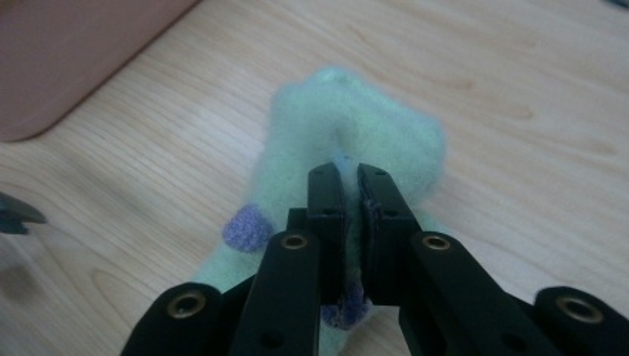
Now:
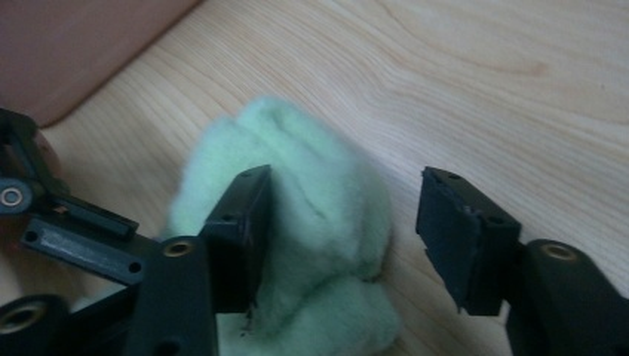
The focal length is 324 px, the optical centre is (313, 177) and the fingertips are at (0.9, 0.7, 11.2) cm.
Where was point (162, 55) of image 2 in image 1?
[154, 64]
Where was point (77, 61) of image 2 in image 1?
[73, 69]
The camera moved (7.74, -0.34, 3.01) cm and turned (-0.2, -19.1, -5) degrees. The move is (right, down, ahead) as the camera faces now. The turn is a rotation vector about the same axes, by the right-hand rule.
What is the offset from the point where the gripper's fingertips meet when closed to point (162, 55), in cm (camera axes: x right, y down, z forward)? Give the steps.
Same point in image 1: (154, 64)
Lens distortion: small
Corrected for the turn = (154, 64) rotated by (0.2, 19.1, 5) degrees = (282, 65)
Shift in x = 282 − 162 = 120 px
Pixels from centre = 282 − 313 = -31 px
Depth = (focal length × move right − pixels from centre × move ahead) ÷ shift = (324 × 7.74 − (-31) × 3.01) ÷ 120 = (2507.76 − (-93.31)) ÷ 120 = 2601.07 ÷ 120 = 21.7 cm
Right of the camera ≈ -10.2 cm
Down from the camera ≈ -8.3 cm
Offset = (right, down, depth) − fingertips = (-10.2, -8.3, 21.7) − (0.9, 0.7, 11.2) = (-11.1, -9.0, 10.5) cm
Between the fingers? no
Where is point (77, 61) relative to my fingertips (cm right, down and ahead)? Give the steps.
Same point in image 1: (73, 69)
Lens distortion: small
Corrected for the turn = (73, 69) rotated by (0.2, 19.1, 5) degrees = (219, 71)
Shift in x = 219 − 77 = 142 px
Pixels from centre = 219 − 313 = -94 px
Depth = (focal length × move right − pixels from centre × move ahead) ÷ shift = (324 × 7.74 − (-94) × 3.01) ÷ 142 = (2507.76 − (-282.94)) ÷ 142 = 2790.7 ÷ 142 = 19.7 cm
Right of the camera ≈ -14.6 cm
Down from the camera ≈ -7.1 cm
Offset = (right, down, depth) − fingertips = (-14.6, -7.1, 19.7) − (0.9, 0.7, 11.2) = (-15.5, -7.8, 8.5) cm
Between the fingers? no
